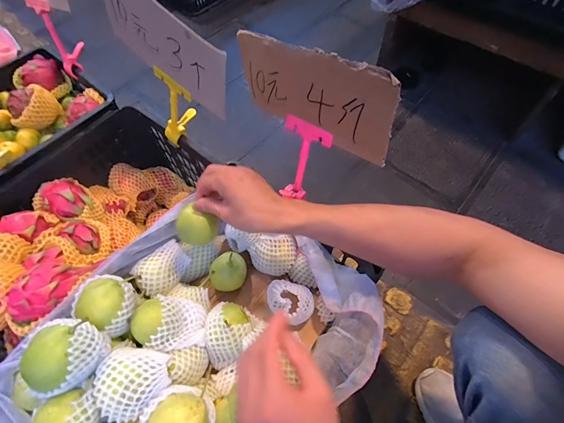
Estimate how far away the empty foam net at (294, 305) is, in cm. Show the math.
Endpoints: (267, 302), (314, 302)
Physical size ≈ 7.3 cm
Apparent size = 314 - 267 = 47 px
Focal length ≈ 300 px
Depth = focal length · physical size / apparent size = 300 · 7.3 / 47 = 46.6 cm
